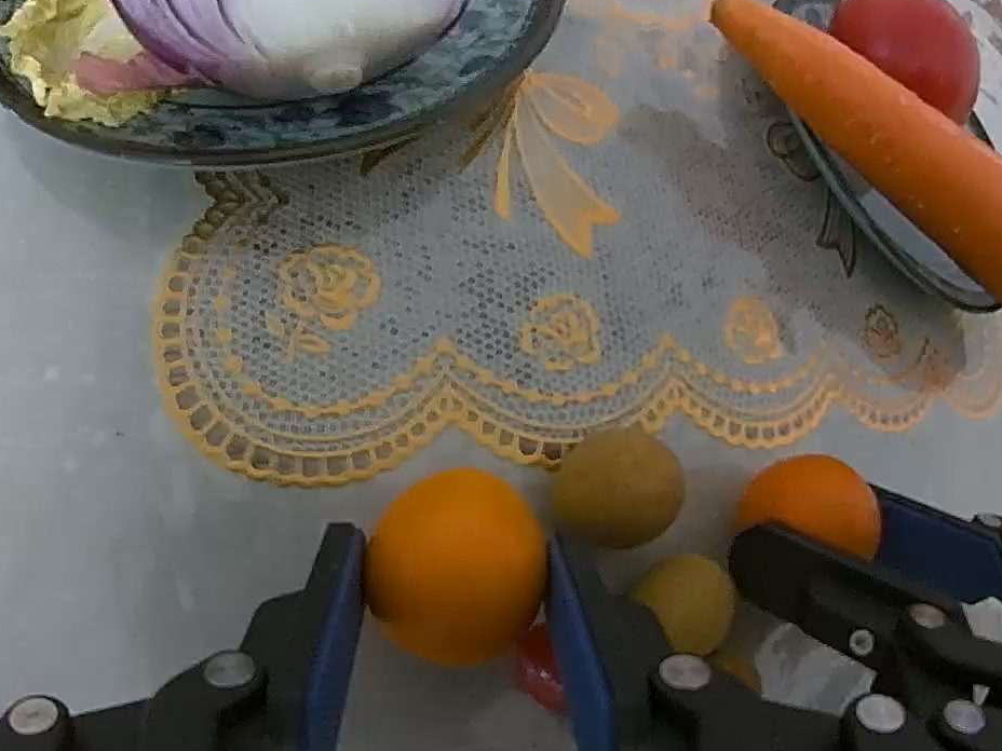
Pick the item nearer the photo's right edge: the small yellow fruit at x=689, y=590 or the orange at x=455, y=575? The small yellow fruit
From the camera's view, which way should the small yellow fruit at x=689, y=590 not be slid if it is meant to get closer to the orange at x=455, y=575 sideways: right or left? Right
